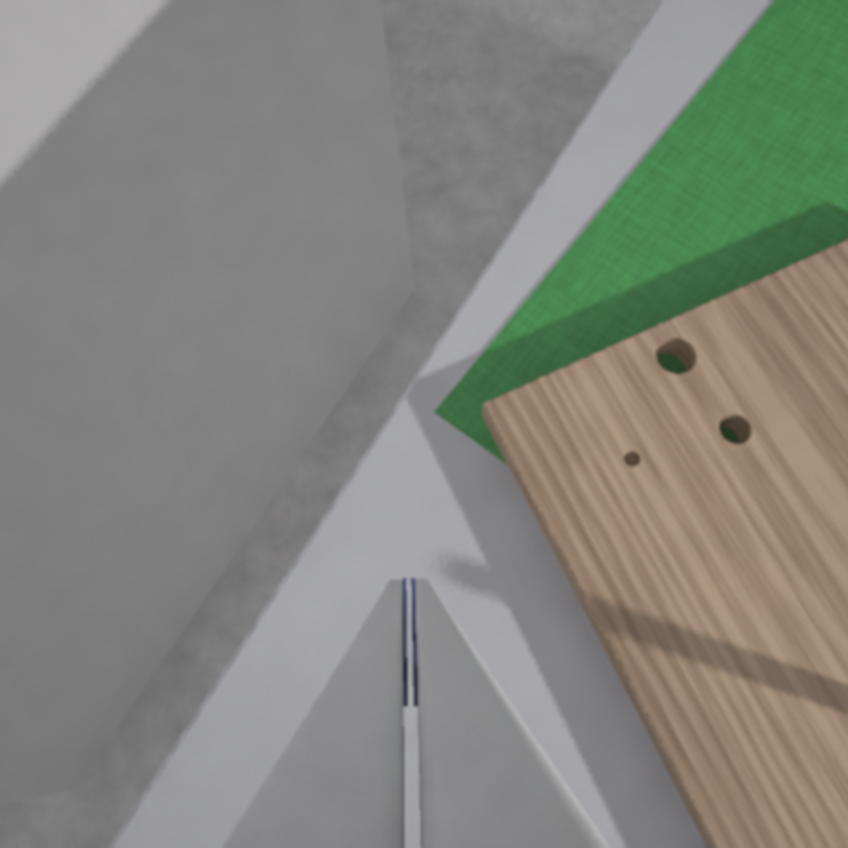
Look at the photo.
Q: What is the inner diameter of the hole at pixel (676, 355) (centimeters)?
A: 1.4
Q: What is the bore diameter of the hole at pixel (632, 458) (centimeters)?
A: 0.6
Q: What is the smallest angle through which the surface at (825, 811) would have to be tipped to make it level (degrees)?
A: 0
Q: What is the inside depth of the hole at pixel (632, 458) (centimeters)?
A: 0.5
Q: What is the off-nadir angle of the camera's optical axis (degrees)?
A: 20
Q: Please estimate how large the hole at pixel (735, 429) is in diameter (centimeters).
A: 1.1
